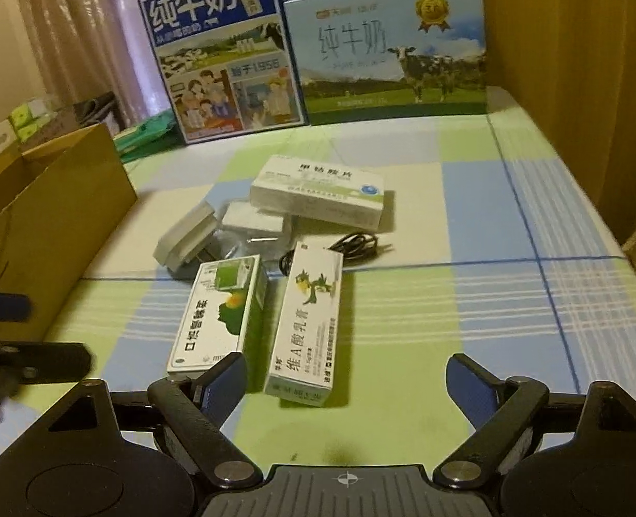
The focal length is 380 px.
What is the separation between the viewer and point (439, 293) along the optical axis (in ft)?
0.947

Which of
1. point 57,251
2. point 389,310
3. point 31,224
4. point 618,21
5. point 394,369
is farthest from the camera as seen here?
point 618,21

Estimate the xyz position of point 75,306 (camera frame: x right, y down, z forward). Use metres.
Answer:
(-0.275, 0.051, 0.373)

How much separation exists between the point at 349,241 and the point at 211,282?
0.122 metres

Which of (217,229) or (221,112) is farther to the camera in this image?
(221,112)

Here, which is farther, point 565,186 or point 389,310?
point 565,186

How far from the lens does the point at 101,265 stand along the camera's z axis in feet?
1.373

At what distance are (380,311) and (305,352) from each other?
0.260 ft

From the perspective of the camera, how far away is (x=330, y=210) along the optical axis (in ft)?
1.142

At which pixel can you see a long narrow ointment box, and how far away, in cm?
(307,323), 25.2 cm

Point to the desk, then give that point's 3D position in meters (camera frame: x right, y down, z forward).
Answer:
(452, 312), at (0.099, 0.040, 0.272)

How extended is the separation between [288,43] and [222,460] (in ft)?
1.825

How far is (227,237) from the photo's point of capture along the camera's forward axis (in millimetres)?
342

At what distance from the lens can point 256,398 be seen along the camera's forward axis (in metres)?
0.251

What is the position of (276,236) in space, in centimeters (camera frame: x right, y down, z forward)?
(-3.7, -2.0, 34.1)

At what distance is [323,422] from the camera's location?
22.9cm

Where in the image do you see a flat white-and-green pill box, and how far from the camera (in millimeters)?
(320,191), 349 millimeters

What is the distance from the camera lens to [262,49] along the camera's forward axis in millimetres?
507

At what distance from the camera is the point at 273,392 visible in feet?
0.751

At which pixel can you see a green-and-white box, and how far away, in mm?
(224, 312), 279 mm

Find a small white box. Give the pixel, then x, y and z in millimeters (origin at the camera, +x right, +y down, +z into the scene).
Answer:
[255,224], at (-56, -30, 345)

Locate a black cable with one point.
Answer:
[353,245]

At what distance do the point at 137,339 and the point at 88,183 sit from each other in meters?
0.233
